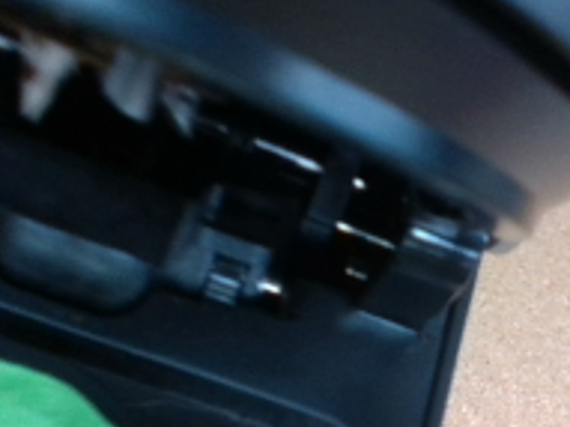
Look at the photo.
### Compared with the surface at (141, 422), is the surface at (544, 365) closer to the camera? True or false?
false

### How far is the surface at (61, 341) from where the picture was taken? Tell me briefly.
The depth is 13.3 centimeters.

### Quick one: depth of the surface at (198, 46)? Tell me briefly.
Estimated at 4.4 centimeters.

